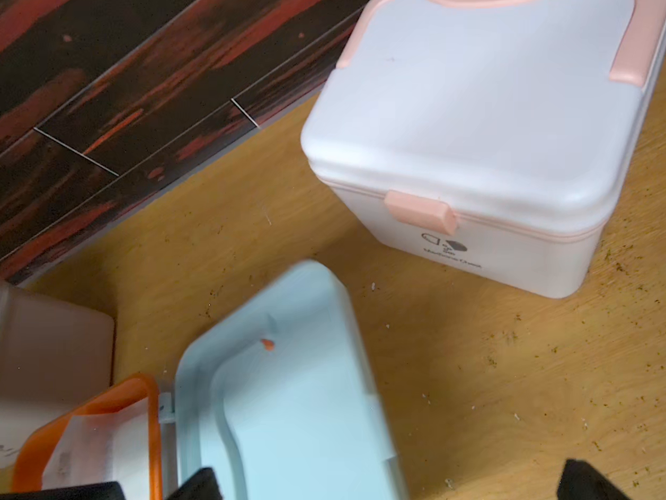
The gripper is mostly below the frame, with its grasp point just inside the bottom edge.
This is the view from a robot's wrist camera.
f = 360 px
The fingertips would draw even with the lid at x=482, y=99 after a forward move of 0.17 meters.
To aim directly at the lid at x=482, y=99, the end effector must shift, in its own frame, up.
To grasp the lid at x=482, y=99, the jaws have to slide right.
